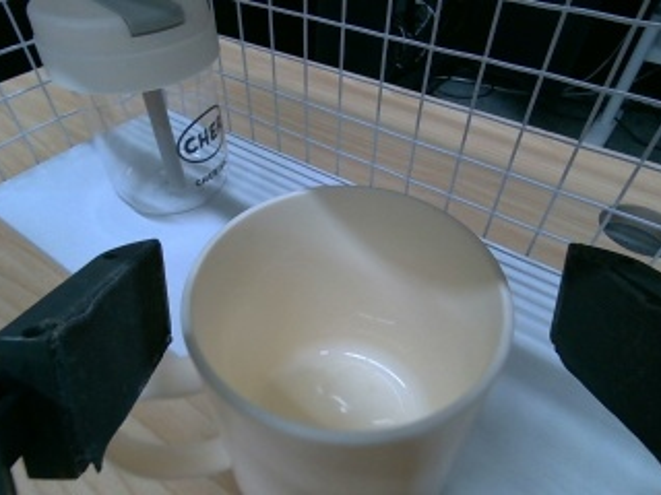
Query: Could you check which is nearer to the camera, pixel (591,407) or pixel (608,199)?
Result: The nearer one is pixel (591,407).
Query: Camera distance of pixel (116,275)? No need to be exact.
Result: About 75 mm from the camera.
Query: I'm wondering how far pixel (108,262) is from pixel (591,407). No need to be exact.
Result: 192 mm
Query: Estimate the true distance between pixel (116,275) and pixel (608,199). No need to be exact.
Result: Looks like 320 mm.
Query: How far is pixel (352,87) to pixel (38,112)? No need to be exact.
Result: I'd say 280 mm.
